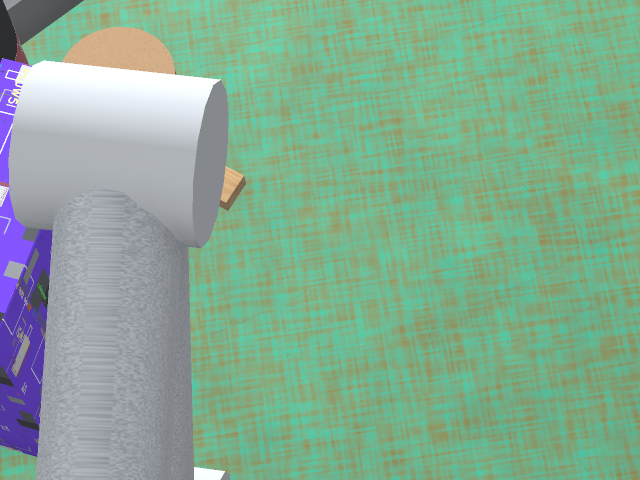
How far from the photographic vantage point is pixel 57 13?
1.34 m

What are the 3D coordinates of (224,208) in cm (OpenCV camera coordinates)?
(-6.6, -2.2, 126.7)

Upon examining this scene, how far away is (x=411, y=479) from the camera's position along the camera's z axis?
117.8 cm

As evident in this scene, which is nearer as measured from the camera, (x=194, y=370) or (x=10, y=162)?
(x=10, y=162)

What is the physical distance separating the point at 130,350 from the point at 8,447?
1.427 feet

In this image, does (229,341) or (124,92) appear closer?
(124,92)

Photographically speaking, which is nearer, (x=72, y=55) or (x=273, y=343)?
(x=273, y=343)

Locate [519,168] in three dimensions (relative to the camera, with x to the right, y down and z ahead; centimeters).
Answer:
(13.8, -4.9, 126.8)

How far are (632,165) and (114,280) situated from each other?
562 millimetres

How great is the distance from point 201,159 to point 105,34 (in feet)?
1.78

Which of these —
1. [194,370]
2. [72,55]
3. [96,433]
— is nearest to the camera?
[96,433]

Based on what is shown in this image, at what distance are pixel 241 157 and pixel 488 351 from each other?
22.4cm

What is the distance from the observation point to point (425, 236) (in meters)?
1.25

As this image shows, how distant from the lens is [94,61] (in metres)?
1.32

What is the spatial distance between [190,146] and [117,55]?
0.54 m

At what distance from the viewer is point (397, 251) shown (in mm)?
1247

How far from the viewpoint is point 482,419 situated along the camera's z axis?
1192mm

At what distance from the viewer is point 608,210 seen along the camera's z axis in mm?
1250

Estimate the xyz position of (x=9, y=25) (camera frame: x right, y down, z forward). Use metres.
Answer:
(-0.192, -0.132, 1.132)

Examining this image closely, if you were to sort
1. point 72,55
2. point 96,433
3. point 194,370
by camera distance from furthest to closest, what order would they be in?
point 72,55
point 194,370
point 96,433

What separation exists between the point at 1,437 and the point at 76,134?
42.8 centimetres

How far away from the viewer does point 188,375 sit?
90.8cm

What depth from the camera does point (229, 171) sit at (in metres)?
1.27
